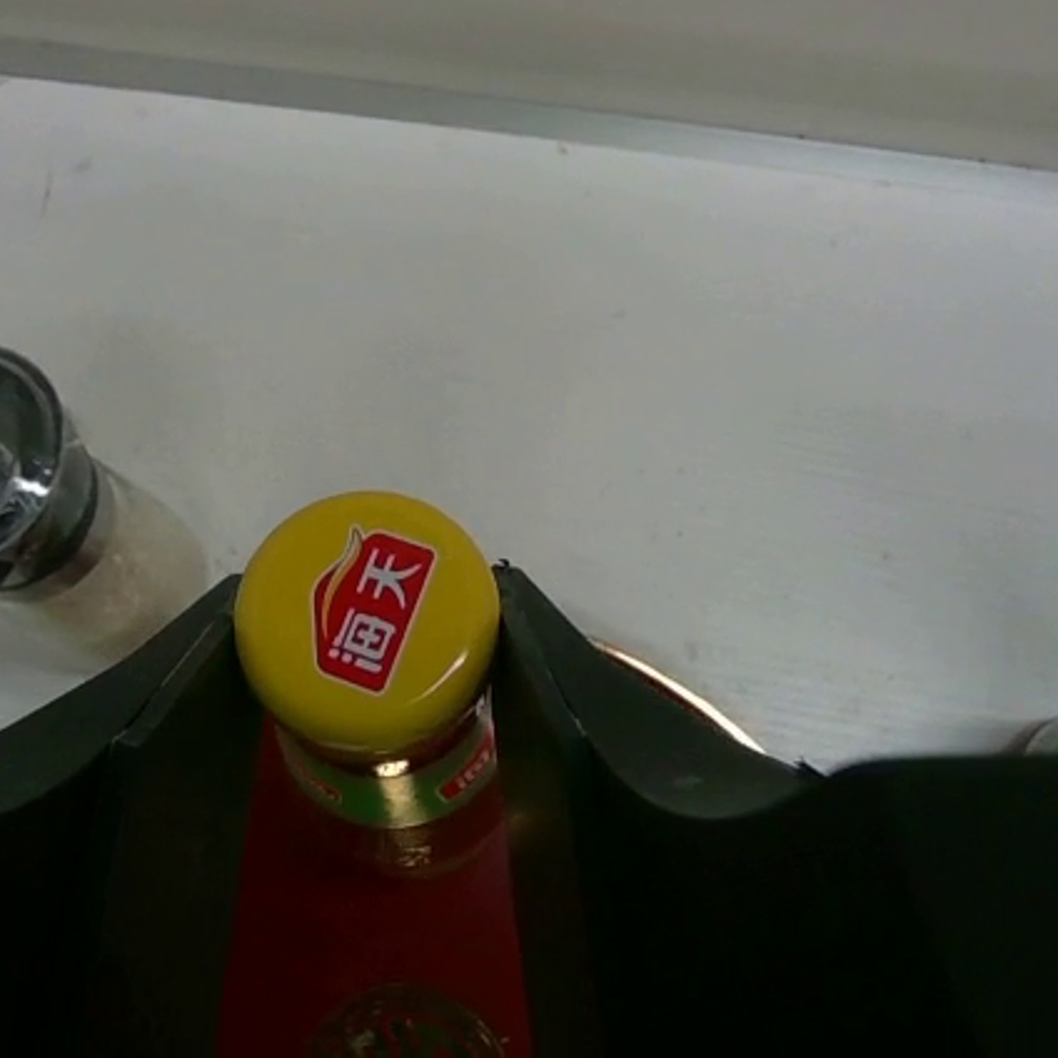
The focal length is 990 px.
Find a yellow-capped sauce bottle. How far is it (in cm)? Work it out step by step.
Pixel: (368, 597)
Edges: (253, 685), (485, 682)
Span in pixels = √((485 - 253)² + (685 - 682)²) = 232 px
Actual span ≈ 2.8 cm
Depth = focal length · actual span / span in pixels = 990 · 2.8 / 232 = 11.9 cm
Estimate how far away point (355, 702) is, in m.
0.114
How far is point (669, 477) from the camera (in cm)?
36.1
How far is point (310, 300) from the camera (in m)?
0.402
